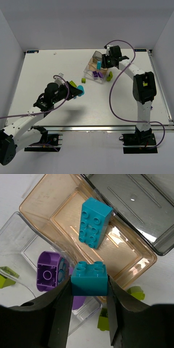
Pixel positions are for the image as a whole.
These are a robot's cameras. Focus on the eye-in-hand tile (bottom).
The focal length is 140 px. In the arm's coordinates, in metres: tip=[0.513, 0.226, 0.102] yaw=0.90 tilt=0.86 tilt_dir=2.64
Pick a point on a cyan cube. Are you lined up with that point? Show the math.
Cyan cube: at (89, 275)
Going straight down, the gripper lands at: (90, 278)
Offset right in the image ≈ 0.003 m
Offset up in the image ≈ 0.006 m
Image right, in the arm's axes = (cos(yaw), sin(yaw)) = (cos(0.90), sin(0.90)) = (0.622, 0.783)
Image up, in the arm's axes = (-sin(yaw), cos(yaw)) = (-0.783, 0.622)
Move = offset right × image right + offset up × image up = 0.003 × (0.622, 0.783) + 0.006 × (-0.783, 0.622) = (-0.003, 0.006) m
Target = tip + move = (0.513, 0.226) + (-0.003, 0.006) = (0.510, 0.232) m
Length of the move = √((-0.003)² + 0.006²) = 0.007 m
Lined up (within 0.02 m)? 0.007 < 0.02, so yes
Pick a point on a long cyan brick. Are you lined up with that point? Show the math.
Long cyan brick: at (94, 223)
Going straight down, the gripper lands at: (90, 278)
Offset right in the image ≈ -0.001 m
Offset up in the image ≈ 0.063 m
Image right, in the arm's axes = (cos(yaw), sin(yaw)) = (cos(0.90), sin(0.90)) = (0.622, 0.783)
Image up, in the arm's axes = (-sin(yaw), cos(yaw)) = (-0.783, 0.622)
Move = offset right × image right + offset up × image up = -0.001 × (0.622, 0.783) + 0.063 × (-0.783, 0.622) = (-0.050, 0.038) m
Target = tip + move = (0.513, 0.226) + (-0.050, 0.038) = (0.463, 0.264) m
Length of the move = √((-0.050)² + 0.038²) = 0.063 m
Lined up (within 0.02 m)? 0.063 ≥ 0.02, so no
